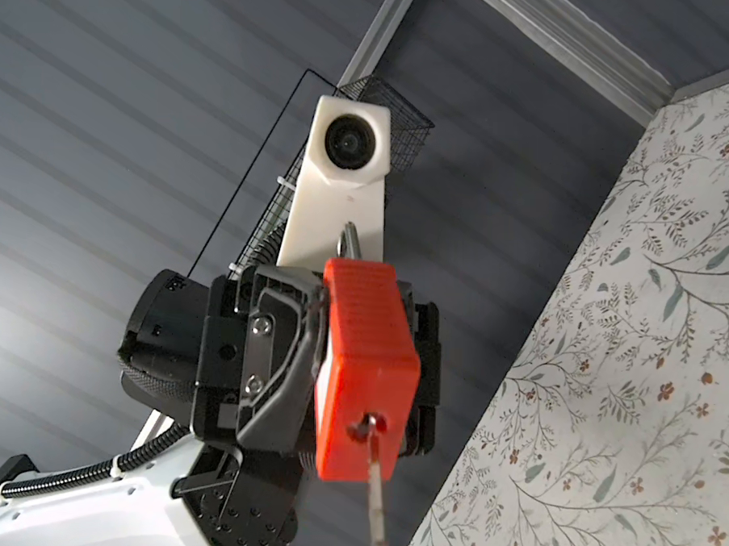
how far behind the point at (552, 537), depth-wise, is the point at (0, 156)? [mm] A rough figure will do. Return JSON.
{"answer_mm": 231}

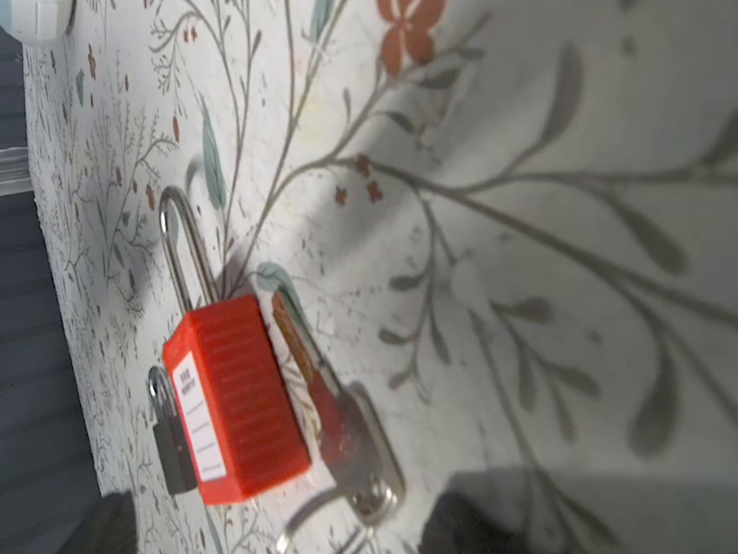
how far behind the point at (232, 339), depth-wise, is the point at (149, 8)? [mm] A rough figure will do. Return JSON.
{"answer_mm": 30}

